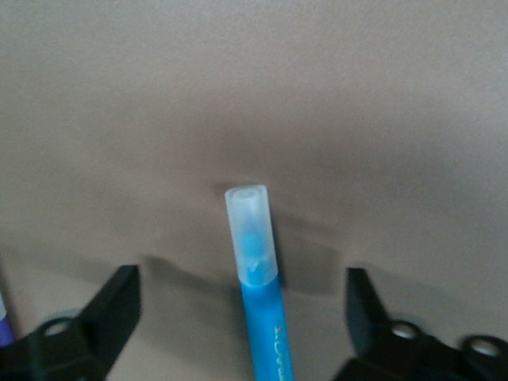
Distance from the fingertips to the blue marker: 1.4 cm.
